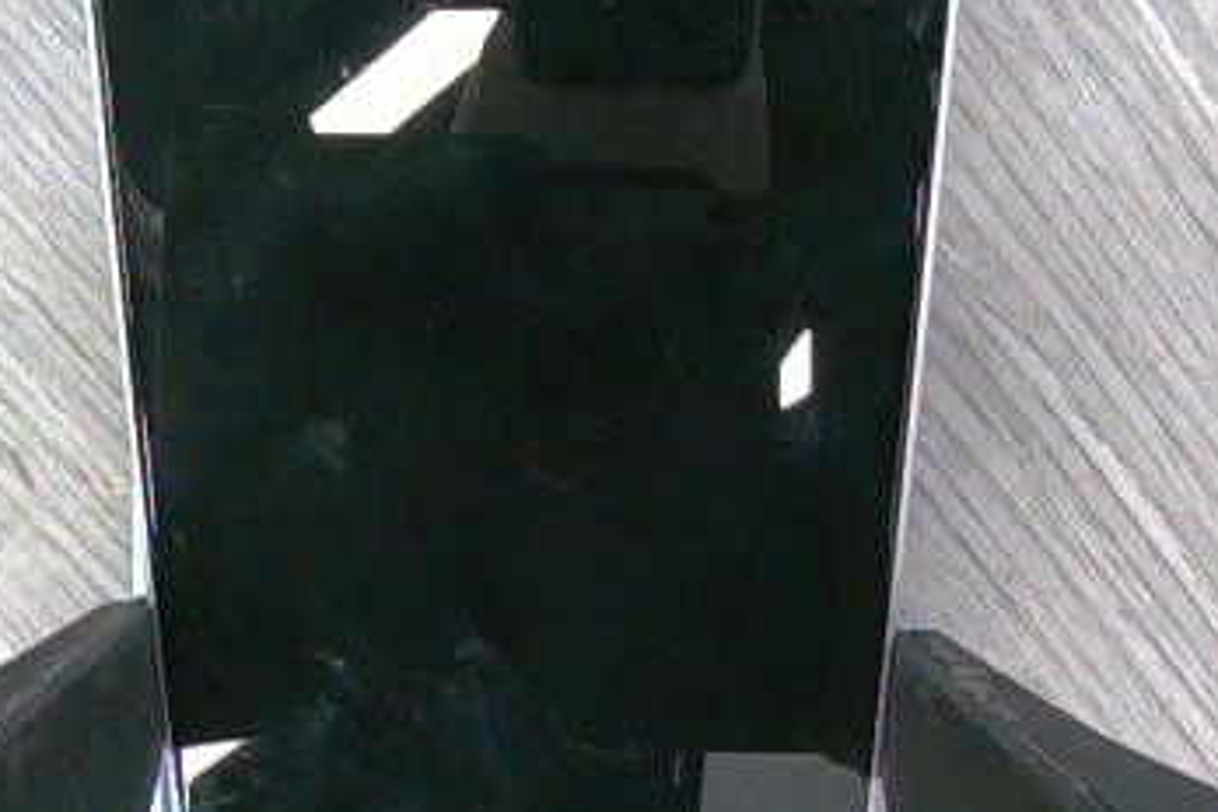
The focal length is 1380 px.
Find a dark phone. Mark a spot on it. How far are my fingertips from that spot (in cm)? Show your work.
Where the fingertips would meet: pixel (518, 661), depth ≈ 14.9 cm
Dark phone: pixel (519, 201), depth ≈ 12.6 cm
Forward = object depth - fingertip depth = 12.6 - 14.9 = -2.3 cm
Right of the fingertips ≈ 0.1 cm
Down from the fingertips ≈ -4.5 cm
Total distance = √(forward² + right² + down²) = √((-2.3)² + 0.1² + (-4.5)²) = 5.1 cm
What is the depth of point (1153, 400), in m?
0.170
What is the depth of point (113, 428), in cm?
16.0
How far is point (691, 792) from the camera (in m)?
0.148
